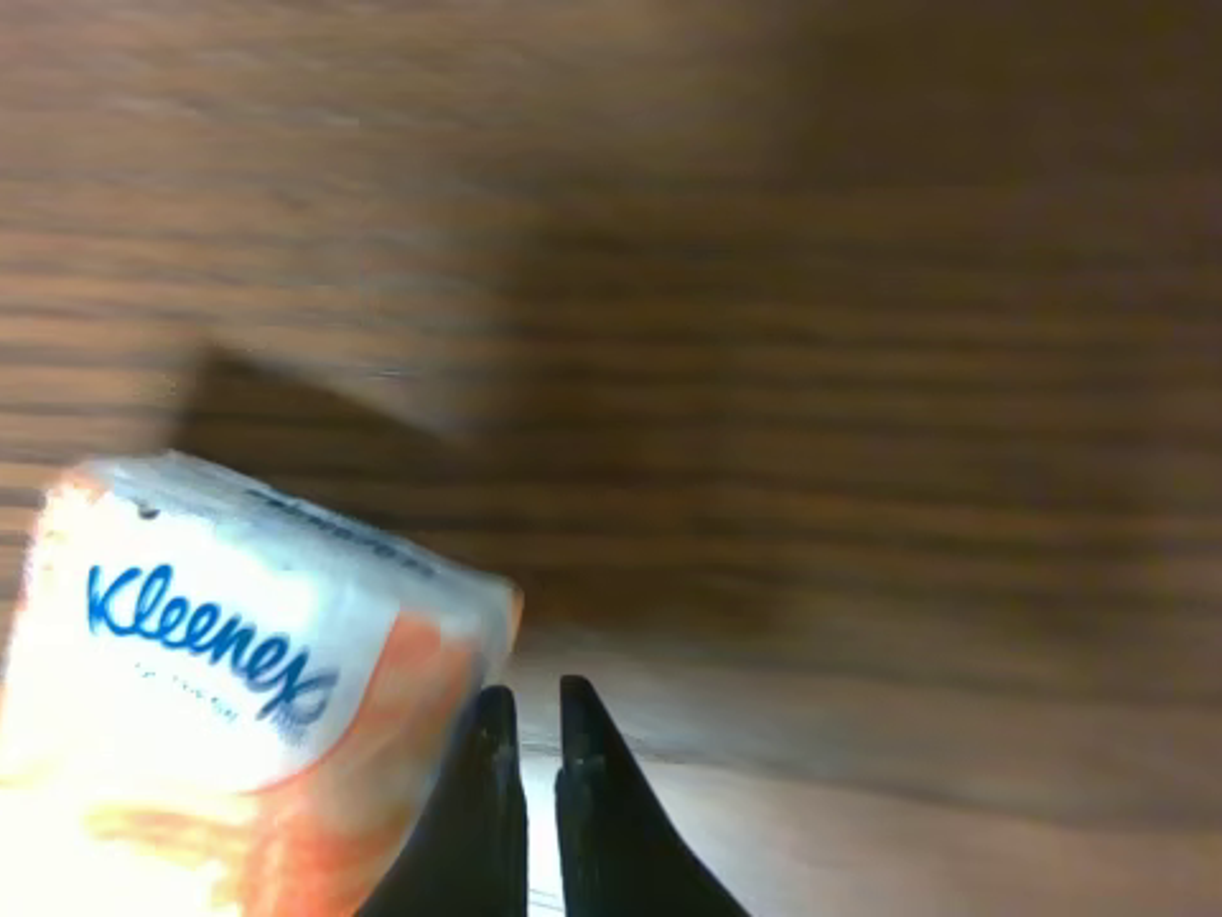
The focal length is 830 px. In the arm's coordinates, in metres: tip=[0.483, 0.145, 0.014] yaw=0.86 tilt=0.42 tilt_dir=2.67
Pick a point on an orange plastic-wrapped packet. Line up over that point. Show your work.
Orange plastic-wrapped packet: pixel (253, 648)
Going straight down, the gripper lands at: (528, 701)
Gap right in the picture ~ -0.024 m
Gap up in the picture ~ 0.015 m
Picture right, in the arm's axes = (cos(yaw), sin(yaw)) = (cos(0.86), sin(0.86)) = (0.652, 0.758)
Picture up, in the arm's axes = (-sin(yaw), cos(yaw)) = (-0.758, 0.652)
Move = gap right * picture right + gap up * picture up = -0.024 * (0.652, 0.758) + 0.015 * (-0.758, 0.652) = (-0.027, -0.008) m
Goal = tip + move = (0.483, 0.145) + (-0.027, -0.008) = (0.456, 0.137) m
Length of the move = sqrt((-0.027)**2 + (-0.008)**2) = 0.028 m
Already lined up (within 0.02 m)? 0.028 >= 0.02, so no
